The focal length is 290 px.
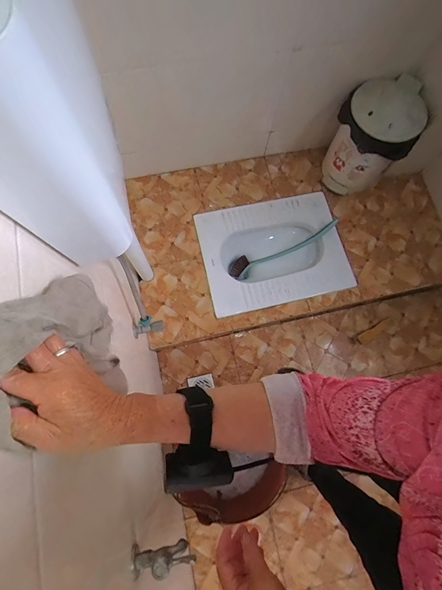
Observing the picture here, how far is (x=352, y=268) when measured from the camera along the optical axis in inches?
44.53

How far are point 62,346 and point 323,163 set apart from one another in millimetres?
1228

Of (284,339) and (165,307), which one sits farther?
(284,339)

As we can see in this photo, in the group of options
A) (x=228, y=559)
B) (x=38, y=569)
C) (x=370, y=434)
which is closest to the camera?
(x=370, y=434)

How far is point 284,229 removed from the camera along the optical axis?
123.2cm

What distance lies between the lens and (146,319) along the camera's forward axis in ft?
2.806

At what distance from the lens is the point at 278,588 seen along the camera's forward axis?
0.323 meters

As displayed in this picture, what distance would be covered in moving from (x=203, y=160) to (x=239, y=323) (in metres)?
0.788

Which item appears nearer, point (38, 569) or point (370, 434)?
point (370, 434)

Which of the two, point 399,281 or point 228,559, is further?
point 399,281

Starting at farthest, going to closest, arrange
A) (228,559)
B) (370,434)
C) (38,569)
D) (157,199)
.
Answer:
(157,199) > (228,559) > (38,569) > (370,434)

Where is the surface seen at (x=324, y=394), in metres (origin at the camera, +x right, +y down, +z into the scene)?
(0.103, 0.100, 0.293)

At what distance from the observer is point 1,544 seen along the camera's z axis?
23.3cm

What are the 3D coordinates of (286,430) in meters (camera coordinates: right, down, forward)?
(0.067, 0.138, 0.297)

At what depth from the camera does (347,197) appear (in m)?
1.175

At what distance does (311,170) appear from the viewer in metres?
1.244

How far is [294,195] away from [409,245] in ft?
1.624

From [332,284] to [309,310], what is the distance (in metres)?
0.137

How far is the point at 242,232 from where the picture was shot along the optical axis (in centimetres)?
121.9

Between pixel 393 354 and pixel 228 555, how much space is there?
3.564 feet

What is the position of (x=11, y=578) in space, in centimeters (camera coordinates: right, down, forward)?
(-16.9, 22.9, 23.7)

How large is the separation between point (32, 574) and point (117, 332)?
0.877m

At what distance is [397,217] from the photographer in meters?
1.259
